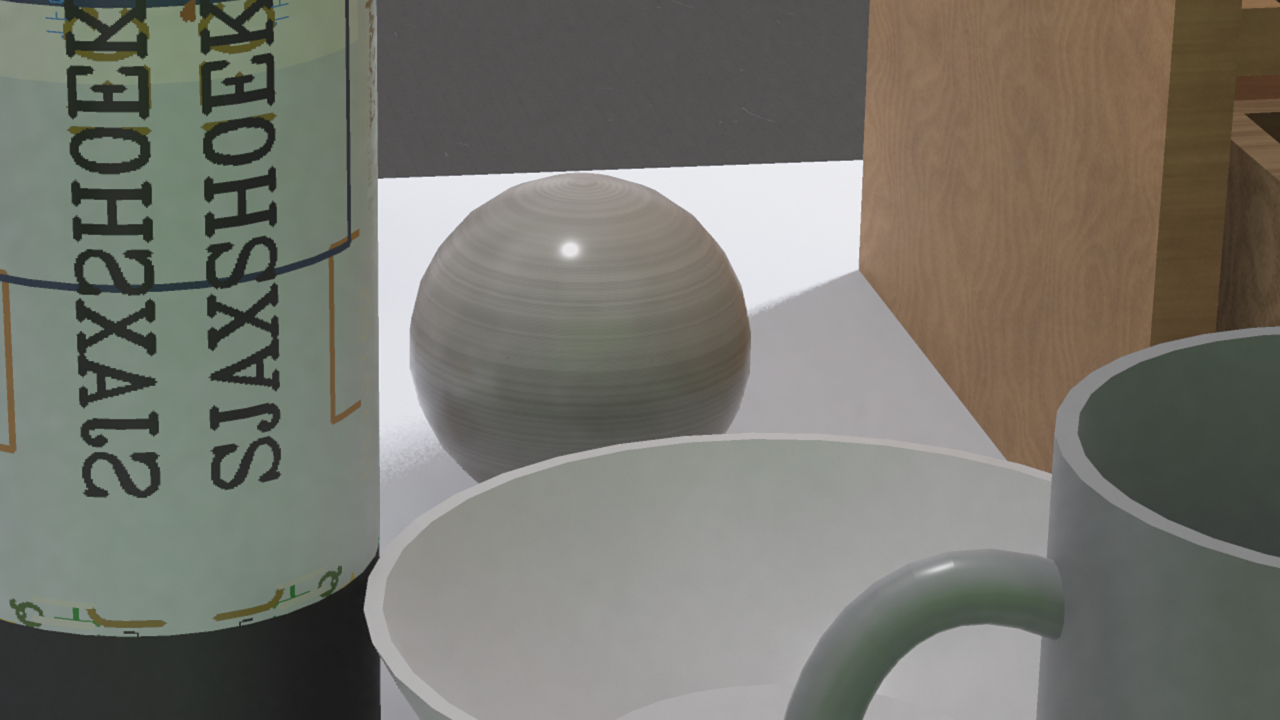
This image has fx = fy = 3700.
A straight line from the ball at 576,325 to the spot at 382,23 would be 2903 mm long.
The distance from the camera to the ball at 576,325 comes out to 688 mm.
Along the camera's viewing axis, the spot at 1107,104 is 683 mm out.
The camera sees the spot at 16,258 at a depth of 560 mm.
